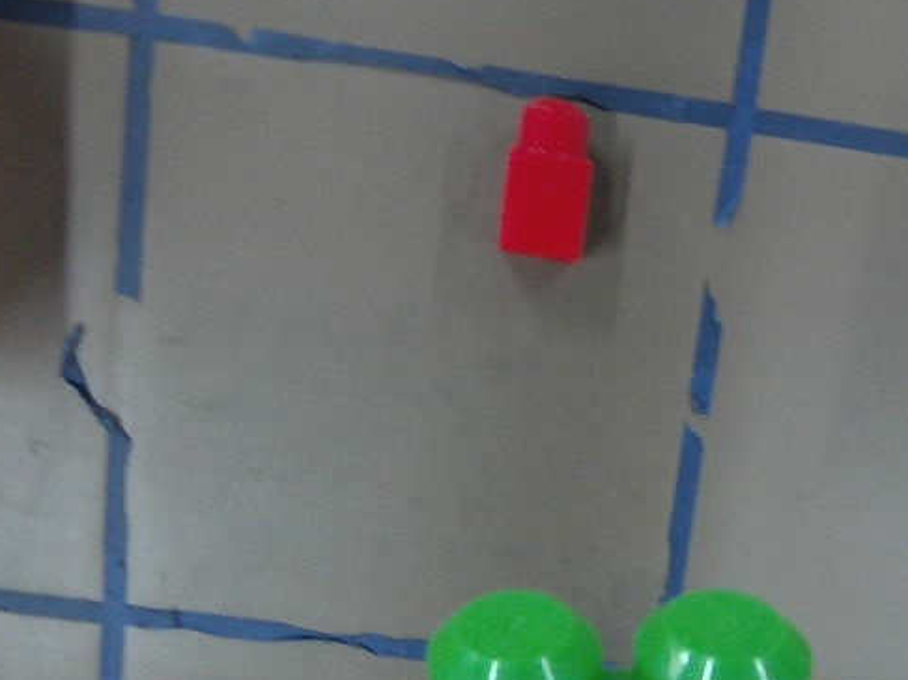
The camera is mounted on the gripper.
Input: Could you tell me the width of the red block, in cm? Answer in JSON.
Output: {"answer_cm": 3.0}
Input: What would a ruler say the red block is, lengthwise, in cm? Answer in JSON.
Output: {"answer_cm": 5.8}
